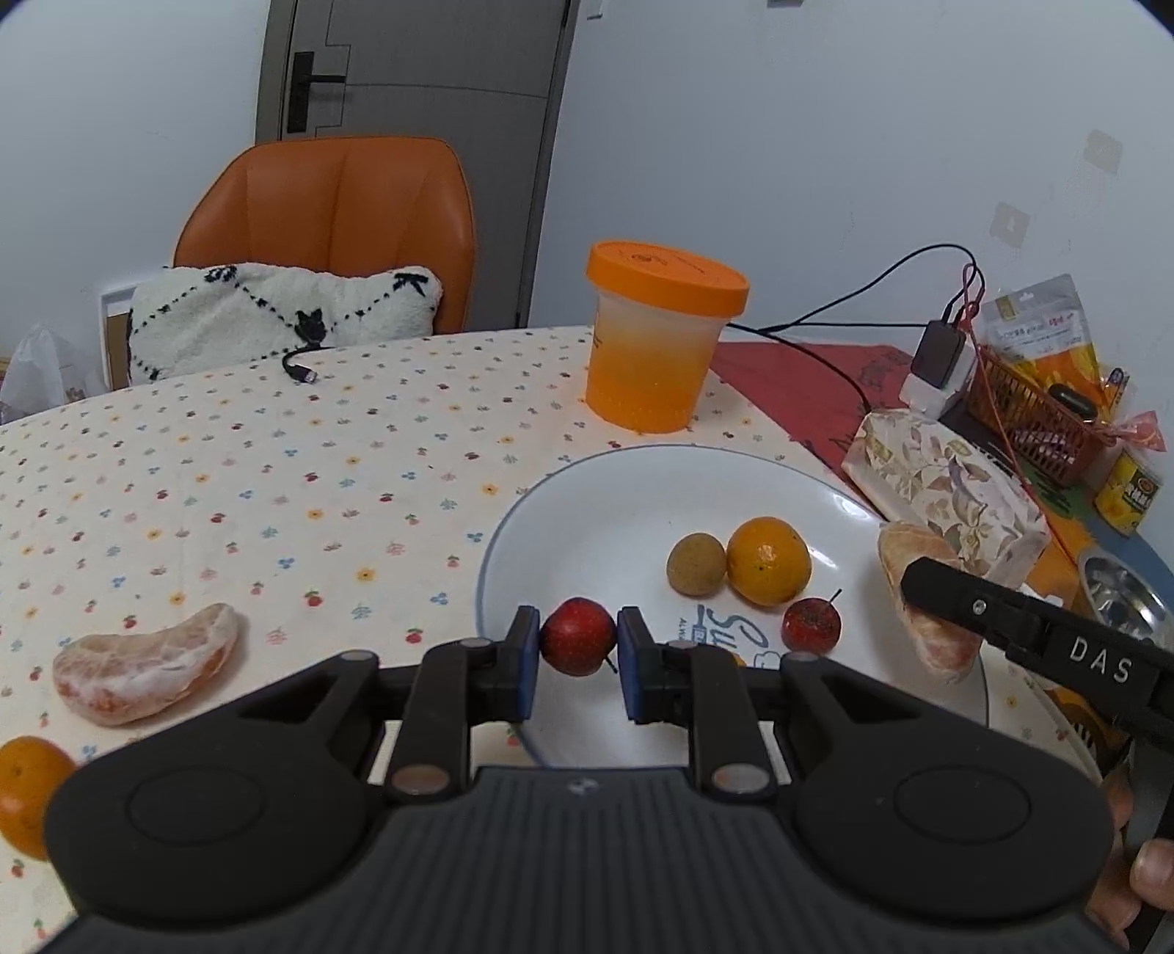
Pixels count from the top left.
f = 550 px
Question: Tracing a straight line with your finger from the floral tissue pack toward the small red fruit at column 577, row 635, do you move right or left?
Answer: left

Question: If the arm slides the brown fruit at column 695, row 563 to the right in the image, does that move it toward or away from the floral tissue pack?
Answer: toward

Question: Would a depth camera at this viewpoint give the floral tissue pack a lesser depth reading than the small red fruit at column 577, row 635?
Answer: no

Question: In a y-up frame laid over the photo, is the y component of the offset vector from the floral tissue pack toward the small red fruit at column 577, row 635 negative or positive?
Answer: negative

